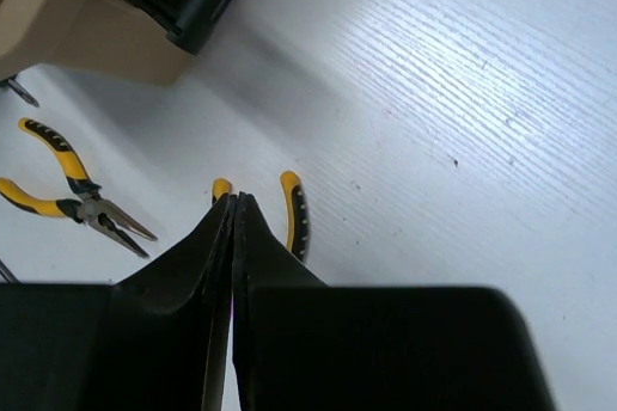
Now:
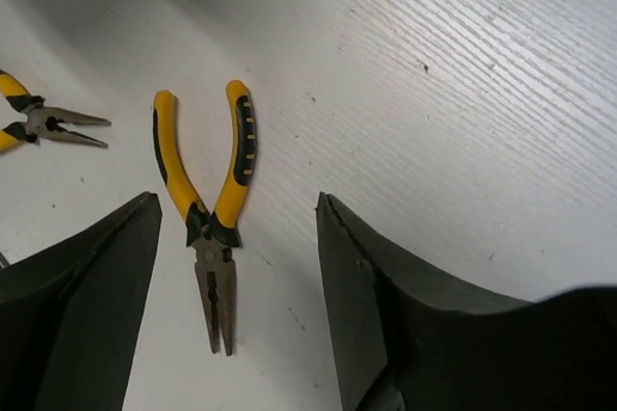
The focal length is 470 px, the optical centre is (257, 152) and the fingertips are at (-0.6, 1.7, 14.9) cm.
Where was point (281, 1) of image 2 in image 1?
[324, 101]
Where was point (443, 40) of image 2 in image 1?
[469, 139]
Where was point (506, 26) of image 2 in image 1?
[521, 130]
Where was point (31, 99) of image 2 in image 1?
[89, 186]
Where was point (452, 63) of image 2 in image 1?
[478, 159]
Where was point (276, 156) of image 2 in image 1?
[326, 237]
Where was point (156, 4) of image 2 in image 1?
[208, 99]
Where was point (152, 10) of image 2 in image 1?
[204, 105]
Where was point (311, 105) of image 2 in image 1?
[356, 192]
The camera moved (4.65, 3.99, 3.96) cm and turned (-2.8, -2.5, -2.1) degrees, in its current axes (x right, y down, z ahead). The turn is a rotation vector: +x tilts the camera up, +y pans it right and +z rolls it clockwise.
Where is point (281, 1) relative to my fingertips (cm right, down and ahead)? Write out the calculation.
Match in image 1: (324, 101)
Lens distortion: small
With the camera's turn undone = (324, 101) rotated by (2.8, 2.5, 2.1) degrees = (348, 80)
Disparity in y = 80 - 1 = 79 px
Pixels from centre = 80 - 152 = -72 px
Depth = (focal length * move down - pixels from centre * move ahead) / disparity = (470 * 3.99 - (-72) * 3.96) / 79 = (1875.3 - (-285.12)) / 79 = 2160.42 / 79 = 27.3 cm
Right of the camera = (x - centre x) * depth / focal length = (281 - 257) * 27.3 / 470 = 1.4 cm
Down from the camera = (y - centre y) * depth / focal length = (1 - 152) * 27.3 / 470 = -8.8 cm
From the fingertips = (right, down, depth) - fingertips = (1.4, -8.8, 27.3) - (-0.6, 1.7, 14.9) = (2.0, -10.5, 12.4) cm
If I closed now, would that point be between the fingertips? no
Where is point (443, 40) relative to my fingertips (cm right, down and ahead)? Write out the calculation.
Match in image 1: (469, 139)
Lens distortion: small
With the camera's turn undone = (469, 139) rotated by (2.8, 2.5, 2.1) degrees = (495, 124)
Disparity in y = 124 - 40 = 84 px
Pixels from centre = 124 - 152 = -28 px
Depth = (focal length * move down - pixels from centre * move ahead) / disparity = (470 * 3.99 - (-28) * 3.96) / 84 = (1875.3 - (-110.88)) / 84 = 1986.18 / 84 = 23.6 cm
Right of the camera = (x - centre x) * depth / focal length = (443 - 257) * 23.6 / 470 = 9.3 cm
Down from the camera = (y - centre y) * depth / focal length = (40 - 152) * 23.6 / 470 = -5.6 cm
From the fingertips = (right, down, depth) - fingertips = (9.3, -5.6, 23.6) - (-0.6, 1.7, 14.9) = (9.9, -7.3, 8.7) cm
If I closed now, would that point be between the fingertips? no
